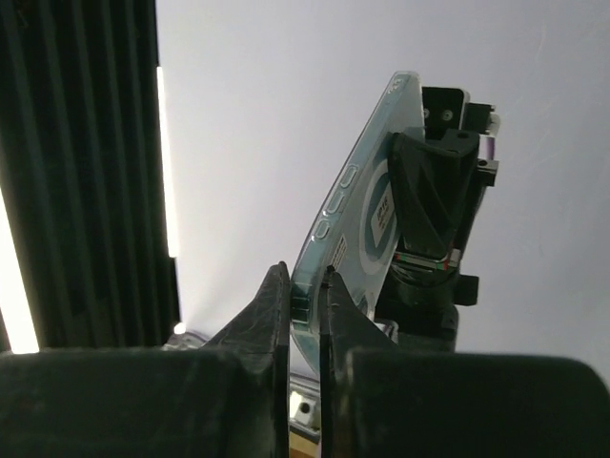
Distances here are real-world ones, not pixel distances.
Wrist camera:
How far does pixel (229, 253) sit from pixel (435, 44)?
Pixel (229, 253) lies at a distance from pixel (435, 44) of about 55.2 cm.
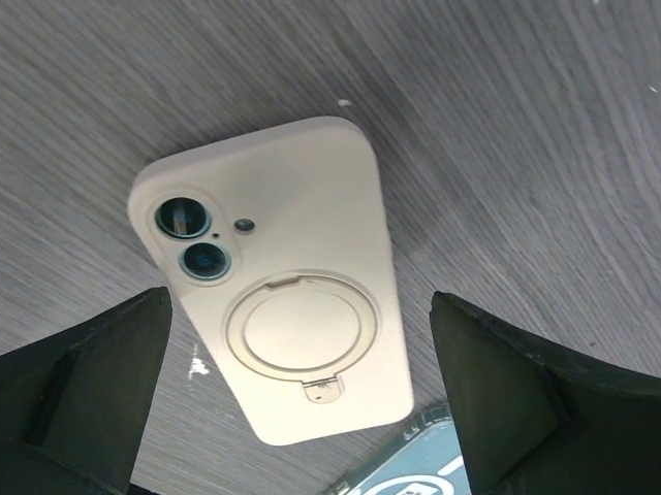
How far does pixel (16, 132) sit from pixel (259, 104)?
Pixel (16, 132) lies at a distance from pixel (259, 104) of about 7.1 cm.
